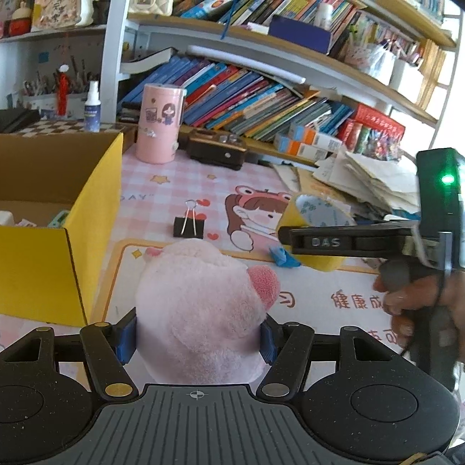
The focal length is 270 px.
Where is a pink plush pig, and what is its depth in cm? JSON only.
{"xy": [201, 312], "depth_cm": 11.2}
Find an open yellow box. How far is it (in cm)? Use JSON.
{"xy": [18, 251], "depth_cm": 15.9}
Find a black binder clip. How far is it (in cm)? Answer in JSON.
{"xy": [188, 226], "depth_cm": 35.8}
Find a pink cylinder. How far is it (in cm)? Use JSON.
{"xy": [161, 124], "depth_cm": 47.0}
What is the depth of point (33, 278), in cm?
17.8
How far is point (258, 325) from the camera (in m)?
0.11
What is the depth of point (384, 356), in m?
0.07
